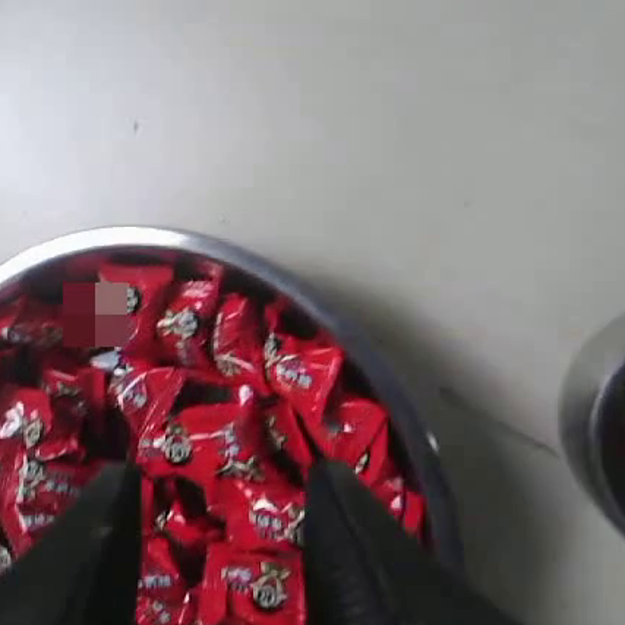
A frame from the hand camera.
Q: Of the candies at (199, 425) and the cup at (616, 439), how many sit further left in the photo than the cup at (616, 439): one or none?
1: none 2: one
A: 2
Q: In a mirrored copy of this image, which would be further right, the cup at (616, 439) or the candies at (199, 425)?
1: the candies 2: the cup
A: 1
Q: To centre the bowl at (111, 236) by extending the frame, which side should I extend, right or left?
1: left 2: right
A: 1
